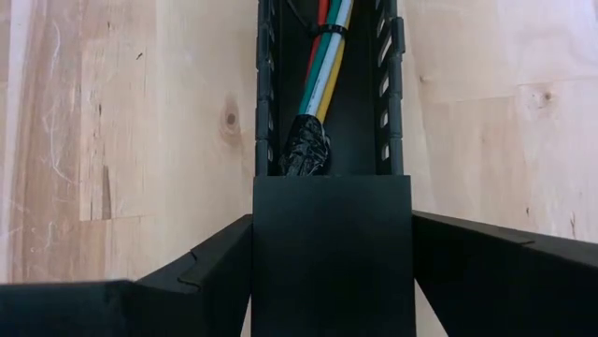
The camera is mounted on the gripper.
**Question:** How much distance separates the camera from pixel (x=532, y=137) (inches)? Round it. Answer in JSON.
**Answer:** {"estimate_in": 6}

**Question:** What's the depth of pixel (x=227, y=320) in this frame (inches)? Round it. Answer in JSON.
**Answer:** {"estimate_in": 3}

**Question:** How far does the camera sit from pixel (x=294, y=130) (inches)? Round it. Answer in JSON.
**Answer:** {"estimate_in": 5}

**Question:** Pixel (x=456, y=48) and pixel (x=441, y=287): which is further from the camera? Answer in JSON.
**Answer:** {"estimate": "pixel (x=456, y=48)"}

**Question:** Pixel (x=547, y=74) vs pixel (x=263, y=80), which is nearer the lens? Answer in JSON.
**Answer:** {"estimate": "pixel (x=263, y=80)"}

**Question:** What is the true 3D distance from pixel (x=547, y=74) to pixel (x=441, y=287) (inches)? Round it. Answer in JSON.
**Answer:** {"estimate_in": 5}

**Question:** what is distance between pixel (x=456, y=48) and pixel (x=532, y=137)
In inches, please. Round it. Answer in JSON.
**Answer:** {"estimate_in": 2}

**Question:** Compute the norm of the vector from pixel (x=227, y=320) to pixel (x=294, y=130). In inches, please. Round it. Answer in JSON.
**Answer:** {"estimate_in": 3}

